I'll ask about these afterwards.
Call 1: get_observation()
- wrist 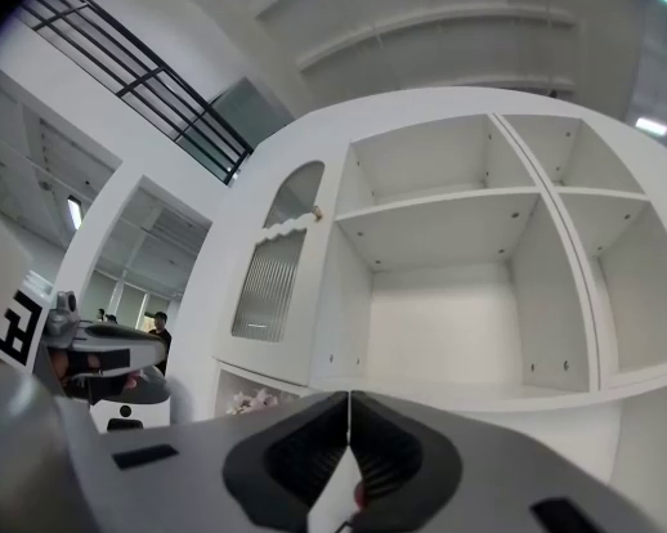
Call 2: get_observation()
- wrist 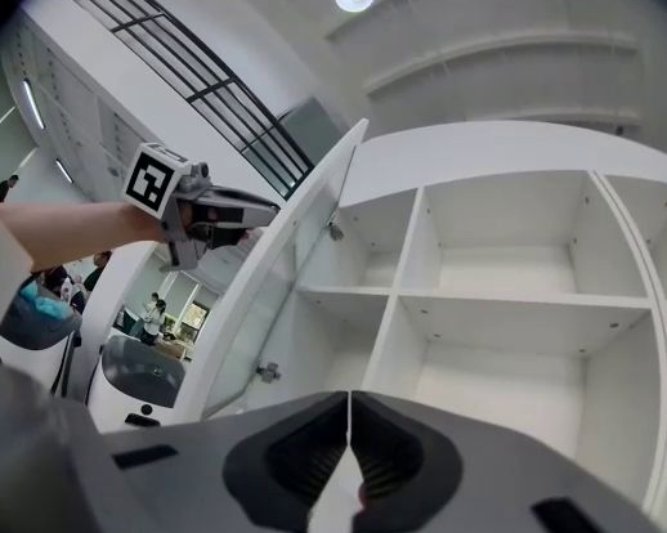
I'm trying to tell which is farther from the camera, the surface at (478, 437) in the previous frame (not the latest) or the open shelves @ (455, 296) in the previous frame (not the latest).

The open shelves @ (455, 296) in the previous frame (not the latest) is deeper.

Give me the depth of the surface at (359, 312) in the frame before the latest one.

About 0.458 m from the camera.

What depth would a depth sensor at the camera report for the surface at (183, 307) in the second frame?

Approximately 4.968 m.

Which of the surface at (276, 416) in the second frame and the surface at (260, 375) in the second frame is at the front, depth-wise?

The surface at (276, 416) in the second frame is nearer.

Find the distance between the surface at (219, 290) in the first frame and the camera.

1.087 m.

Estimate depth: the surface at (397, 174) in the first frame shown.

The surface at (397, 174) in the first frame shown sits about 0.604 m away.

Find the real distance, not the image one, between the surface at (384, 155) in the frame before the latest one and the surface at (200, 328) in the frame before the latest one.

approx 1.308 m

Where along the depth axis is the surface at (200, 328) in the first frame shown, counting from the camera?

1.048 m from the camera.

